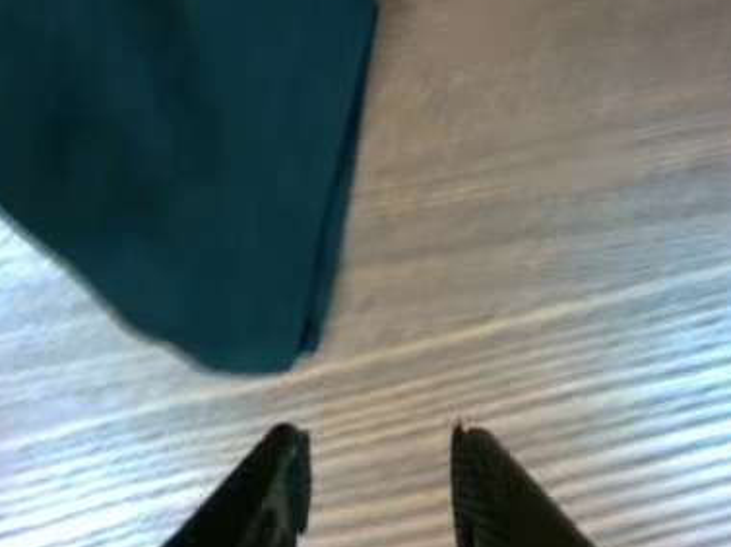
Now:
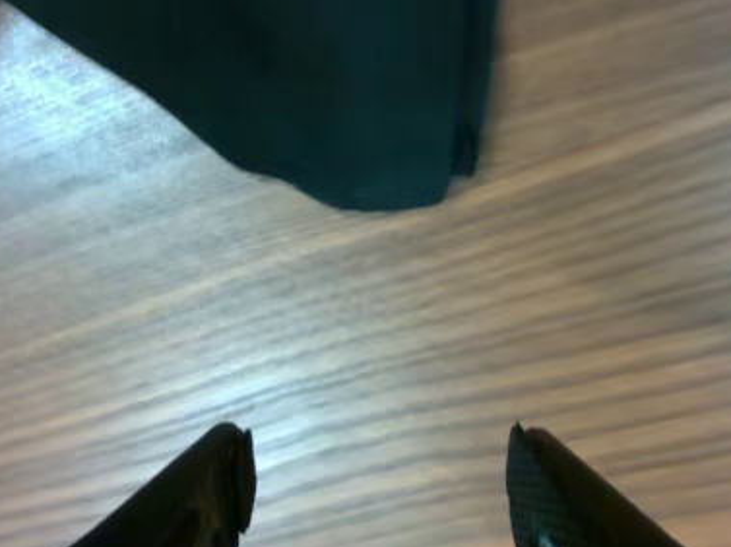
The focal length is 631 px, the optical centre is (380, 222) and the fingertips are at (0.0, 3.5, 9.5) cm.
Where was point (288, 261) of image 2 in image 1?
[156, 411]
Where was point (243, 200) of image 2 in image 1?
[126, 358]
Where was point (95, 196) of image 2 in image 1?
out of view
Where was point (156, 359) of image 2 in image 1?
[21, 492]
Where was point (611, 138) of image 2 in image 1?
[414, 339]
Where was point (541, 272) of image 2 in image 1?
[360, 432]
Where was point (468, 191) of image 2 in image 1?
[309, 367]
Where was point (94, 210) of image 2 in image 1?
out of view
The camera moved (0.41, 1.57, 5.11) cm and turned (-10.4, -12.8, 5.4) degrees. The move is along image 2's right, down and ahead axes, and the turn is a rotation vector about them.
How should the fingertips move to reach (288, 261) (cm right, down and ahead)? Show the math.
In image 1: (156, 411)
Lens distortion: small
Corrected for the turn = (156, 411) rotated by (10.4, 12.8, -5.4) degrees = (323, 297)
Disparity in y = 297 − 261 = 36 px
Pixels from centre = 297 − 222 = 75 px
Depth = (focal length × move down − pixels from centre × move ahead) / disparity = (631 × 1.57 − 75 × 5.11) / 36 = (990.67 − 383.25) / 36 = 607.42 / 36 = 16.9 cm
Right of the camera = (x − centre x) × depth / focal length = (288 − 380) × 16.9 / 631 = -2.5 cm
Down from the camera = (y − centre y) × depth / focal length = (261 − 222) × 16.9 / 631 = 1.0 cm
From the fingertips = (right, down, depth) − fingertips = (-2.5, 1.0, 16.9) − (0.0, 3.5, 9.5) = (-2.5, -2.5, 7.4) cm
Would closing now pinch that exact spot? no
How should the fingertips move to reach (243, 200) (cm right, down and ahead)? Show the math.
In image 1: (126, 358)
Lens distortion: small
Corrected for the turn = (126, 358) rotated by (10.4, 12.8, -5.4) degrees = (290, 252)
Disparity in y = 252 − 200 = 52 px
Pixels from centre = 252 − 222 = 30 px
Depth = (focal length × move down − pixels from centre × move ahead) / disparity = (631 × 1.57 − 30 × 5.11) / 52 = (990.67 − 153.3) / 52 = 837.37 / 52 = 16.1 cm
Right of the camera = (x − centre x) × depth / focal length = (243 − 380) × 16.1 / 631 = -3.5 cm
Down from the camera = (y − centre y) × depth / focal length = (200 − 222) × 16.1 / 631 = -0.6 cm
From the fingertips = (right, down, depth) − fingertips = (-3.5, -0.6, 16.1) − (0.0, 3.5, 9.5) = (-3.5, -4.1, 6.6) cm
Would closing now pinch that exact spot? no
